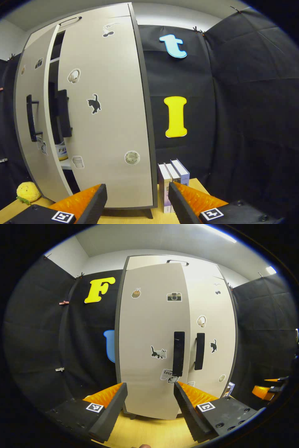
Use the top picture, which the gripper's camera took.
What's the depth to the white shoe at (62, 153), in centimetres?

39.0cm.

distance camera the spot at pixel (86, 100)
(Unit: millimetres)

317mm.

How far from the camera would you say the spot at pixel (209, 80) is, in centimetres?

90.0cm.

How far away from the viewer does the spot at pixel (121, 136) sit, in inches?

13.2in.

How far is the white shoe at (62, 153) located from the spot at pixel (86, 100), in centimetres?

28.1cm.

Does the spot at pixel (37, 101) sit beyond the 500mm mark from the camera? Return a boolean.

False

